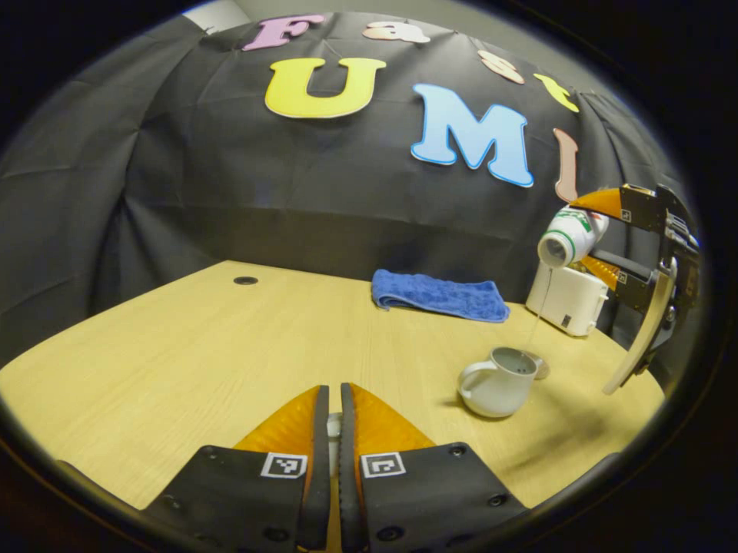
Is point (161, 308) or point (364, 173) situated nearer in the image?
point (161, 308)

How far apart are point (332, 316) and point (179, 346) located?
0.875 ft

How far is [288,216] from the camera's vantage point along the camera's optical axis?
59.9 cm

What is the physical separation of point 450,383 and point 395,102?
75.8 cm

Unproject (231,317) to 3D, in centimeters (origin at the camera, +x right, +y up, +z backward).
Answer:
(-22.0, -7.6, -34.2)

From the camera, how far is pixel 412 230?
0.629m

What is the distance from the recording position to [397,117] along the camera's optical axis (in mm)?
538

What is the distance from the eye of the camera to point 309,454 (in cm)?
5.9

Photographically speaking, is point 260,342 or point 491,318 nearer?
point 260,342

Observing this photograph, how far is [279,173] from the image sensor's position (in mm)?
552

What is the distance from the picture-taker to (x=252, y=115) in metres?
0.469

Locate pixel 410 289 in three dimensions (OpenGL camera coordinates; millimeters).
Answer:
(97, -33, -564)

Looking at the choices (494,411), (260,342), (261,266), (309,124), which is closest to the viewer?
(494,411)

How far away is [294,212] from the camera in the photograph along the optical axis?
0.596 meters

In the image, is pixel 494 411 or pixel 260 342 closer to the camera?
pixel 494 411

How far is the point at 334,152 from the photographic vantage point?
0.555m

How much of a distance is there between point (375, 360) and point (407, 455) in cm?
26.3

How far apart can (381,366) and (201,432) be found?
233 millimetres

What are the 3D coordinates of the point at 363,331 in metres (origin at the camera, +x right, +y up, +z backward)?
(-0.008, -0.103, -0.394)

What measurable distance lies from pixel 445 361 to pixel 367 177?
0.511 m

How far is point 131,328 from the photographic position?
0.716 feet

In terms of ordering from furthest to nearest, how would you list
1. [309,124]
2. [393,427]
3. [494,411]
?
[309,124], [494,411], [393,427]

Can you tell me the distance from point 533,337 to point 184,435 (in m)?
0.630
